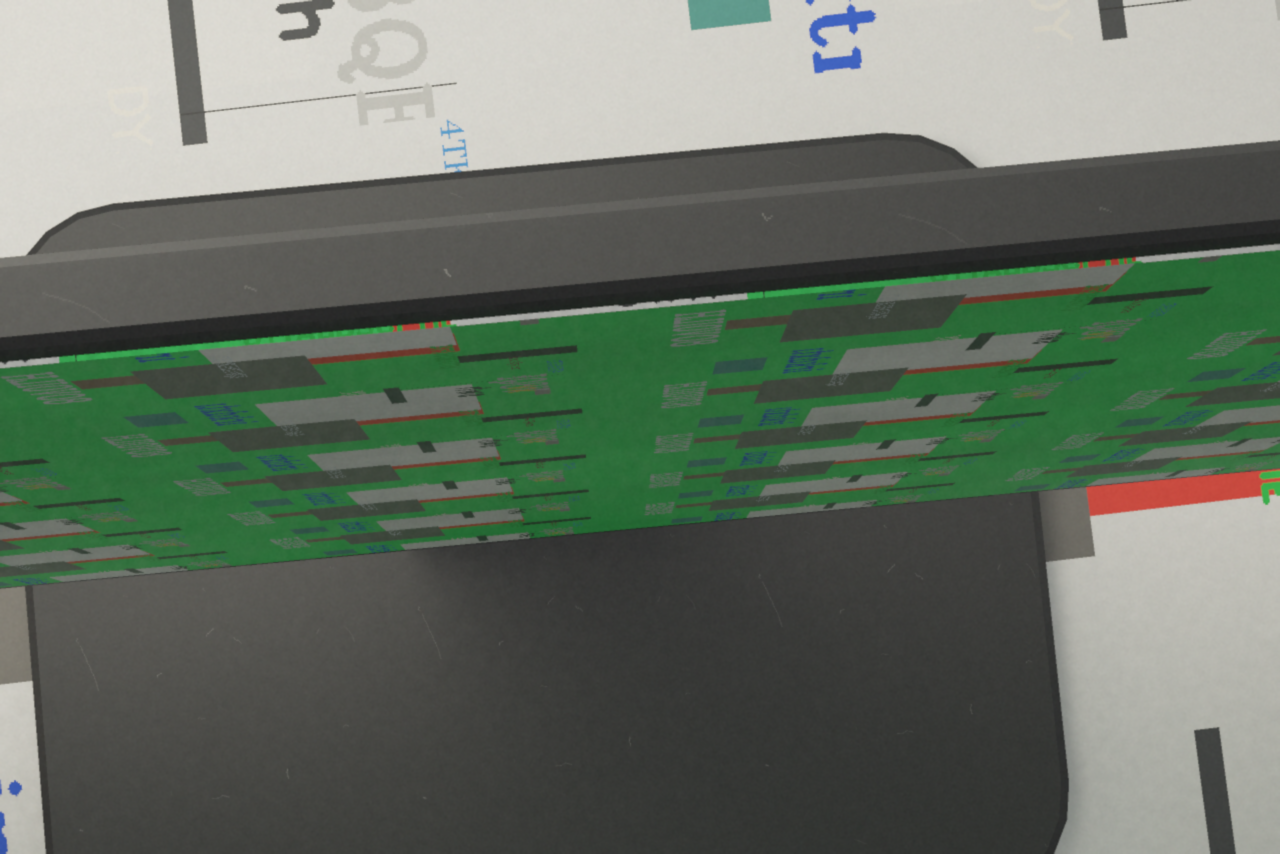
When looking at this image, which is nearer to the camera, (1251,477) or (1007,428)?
(1007,428)

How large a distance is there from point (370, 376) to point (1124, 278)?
0.07 m

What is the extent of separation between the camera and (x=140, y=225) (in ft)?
2.44

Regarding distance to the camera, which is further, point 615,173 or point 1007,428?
point 615,173

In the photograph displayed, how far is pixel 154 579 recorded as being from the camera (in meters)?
0.74

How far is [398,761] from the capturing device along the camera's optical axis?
73.2 cm

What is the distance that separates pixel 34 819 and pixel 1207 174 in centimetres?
49.3

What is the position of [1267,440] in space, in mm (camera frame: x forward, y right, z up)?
(538, 99, -2)

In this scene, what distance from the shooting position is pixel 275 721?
0.73 metres

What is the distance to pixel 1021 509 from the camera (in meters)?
0.74

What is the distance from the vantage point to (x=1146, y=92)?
75.8cm

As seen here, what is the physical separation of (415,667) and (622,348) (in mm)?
411

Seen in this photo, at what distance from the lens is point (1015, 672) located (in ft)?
2.41

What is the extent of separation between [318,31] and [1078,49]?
0.553 feet

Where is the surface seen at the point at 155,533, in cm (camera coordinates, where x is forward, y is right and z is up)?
(51.2, -7.3, -1.6)

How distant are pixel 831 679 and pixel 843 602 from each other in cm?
1.7

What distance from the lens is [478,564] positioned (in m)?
0.74

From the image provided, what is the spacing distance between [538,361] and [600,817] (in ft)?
1.34

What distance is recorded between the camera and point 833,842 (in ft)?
2.40

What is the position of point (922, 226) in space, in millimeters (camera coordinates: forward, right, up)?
(293, 24, 17)
